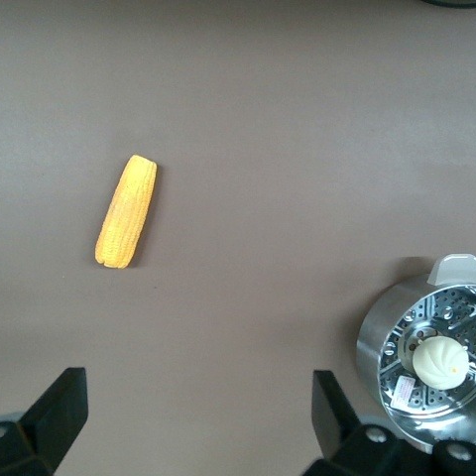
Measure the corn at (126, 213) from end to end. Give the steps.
Real size ≈ 15.1 cm
Edge pixels: (109, 266), (145, 159)
Size in the image = √((145 − 109)² + (266 − 159)²) = 113 px
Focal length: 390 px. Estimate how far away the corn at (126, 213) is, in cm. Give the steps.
Distance from the camera = focal length × real size / size in the image = 390 × 15.1 / 113 = 52.1 cm
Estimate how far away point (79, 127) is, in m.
0.526
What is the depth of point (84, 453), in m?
0.579
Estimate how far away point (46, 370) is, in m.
0.560
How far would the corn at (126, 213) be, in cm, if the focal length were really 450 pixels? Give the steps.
Distance from the camera = focal length × real size / size in the image = 450 × 15.1 / 113 = 60.1 cm
